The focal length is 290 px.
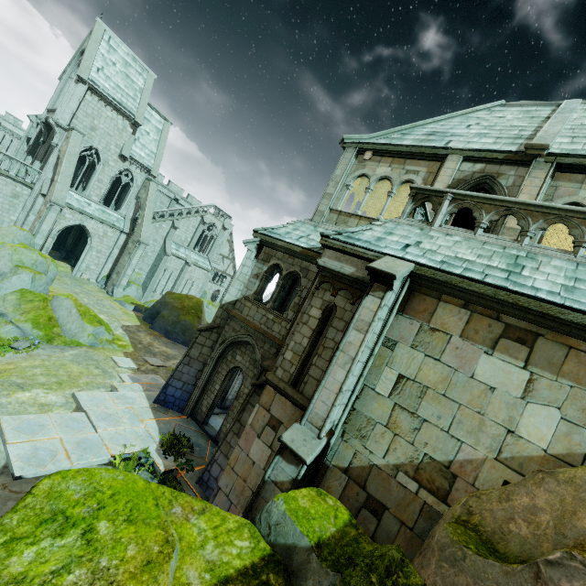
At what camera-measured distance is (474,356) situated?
6.01m

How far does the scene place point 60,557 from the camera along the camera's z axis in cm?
215

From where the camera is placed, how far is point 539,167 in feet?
30.0

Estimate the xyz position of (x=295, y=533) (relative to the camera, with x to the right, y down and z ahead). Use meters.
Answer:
(0.02, 2.49, 3.04)

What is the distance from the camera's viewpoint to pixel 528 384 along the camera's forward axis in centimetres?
547

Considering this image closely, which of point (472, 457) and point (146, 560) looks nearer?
point (146, 560)

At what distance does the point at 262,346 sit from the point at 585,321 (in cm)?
904

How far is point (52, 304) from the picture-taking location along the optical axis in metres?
16.3

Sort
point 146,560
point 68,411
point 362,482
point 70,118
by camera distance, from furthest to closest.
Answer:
point 70,118
point 68,411
point 362,482
point 146,560

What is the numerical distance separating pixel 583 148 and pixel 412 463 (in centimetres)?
1072

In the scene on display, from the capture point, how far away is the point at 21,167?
2336cm

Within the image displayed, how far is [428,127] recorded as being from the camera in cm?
1359

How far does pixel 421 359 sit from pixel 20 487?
378 inches

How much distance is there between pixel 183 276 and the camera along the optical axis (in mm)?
36438

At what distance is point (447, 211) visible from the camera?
804 centimetres

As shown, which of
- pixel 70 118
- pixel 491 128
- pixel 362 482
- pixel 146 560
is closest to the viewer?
pixel 146 560

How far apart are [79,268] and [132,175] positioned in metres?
10.4

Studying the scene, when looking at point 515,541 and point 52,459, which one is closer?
point 515,541

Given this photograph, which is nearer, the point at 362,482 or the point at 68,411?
the point at 362,482

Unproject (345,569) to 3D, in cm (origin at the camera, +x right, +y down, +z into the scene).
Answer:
(49, 259, 274)

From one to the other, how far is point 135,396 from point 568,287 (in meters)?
14.2

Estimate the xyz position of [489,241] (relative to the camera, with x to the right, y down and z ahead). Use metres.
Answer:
(4.77, -1.26, 7.11)

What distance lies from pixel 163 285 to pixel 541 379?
119 ft
